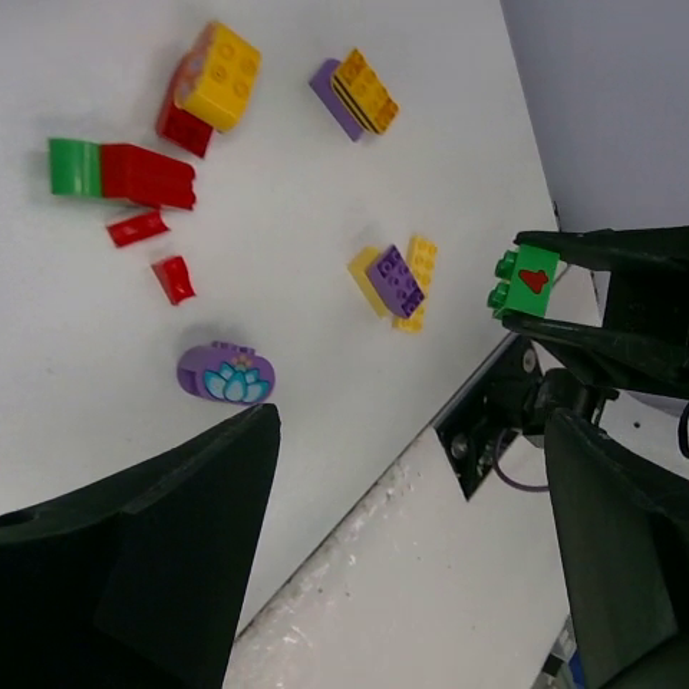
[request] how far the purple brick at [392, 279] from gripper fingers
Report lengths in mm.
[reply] That's about 354 mm.
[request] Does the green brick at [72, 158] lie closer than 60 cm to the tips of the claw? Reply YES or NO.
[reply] YES
